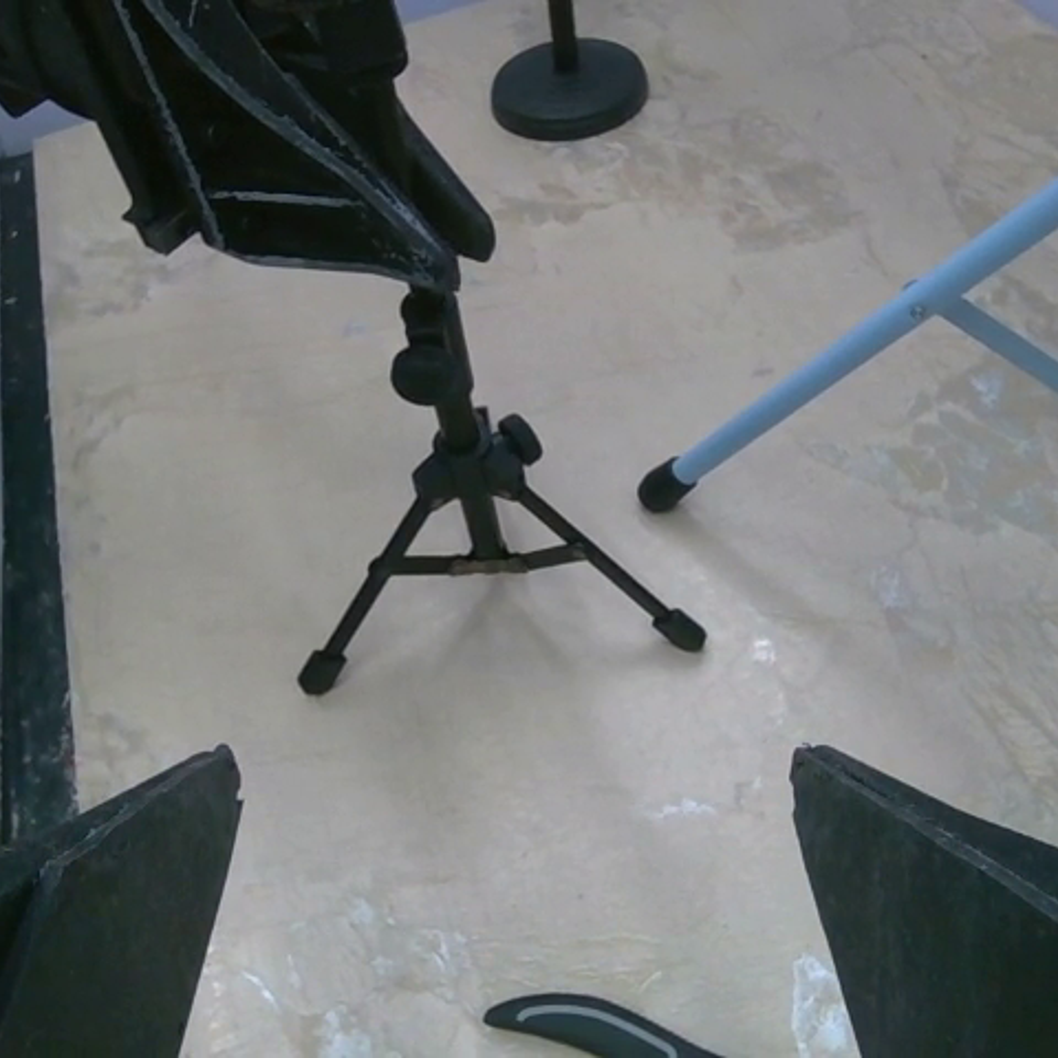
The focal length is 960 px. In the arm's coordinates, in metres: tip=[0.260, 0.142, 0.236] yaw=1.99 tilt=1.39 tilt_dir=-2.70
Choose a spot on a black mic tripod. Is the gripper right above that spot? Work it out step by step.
Black mic tripod: pixel (468, 474)
Where the gripper would land: (597, 1044)
Error right in the picture ≈ -0.033 m
Error up in the picture ≈ 0.178 m
Picture right, in the arm's axes = (cos(yaw), sin(yaw)) = (cos(1.99), sin(1.99)) = (-0.407, 0.913)
Picture up, in the arm's axes = (-sin(yaw), cos(yaw)) = (-0.913, -0.407)
Move = error right · picture right + error up · picture up = -0.033 · (-0.407, 0.913) + 0.178 · (-0.913, -0.407) = (-0.149, -0.103) m
New position = tip + move = (0.260, 0.142) + (-0.149, -0.103) = (0.111, 0.039) m
Distance to move = √((-0.149)² + (-0.103)²) = 0.181 m
Lined up (within 0.02 m)? 0.181 ≥ 0.02, so no
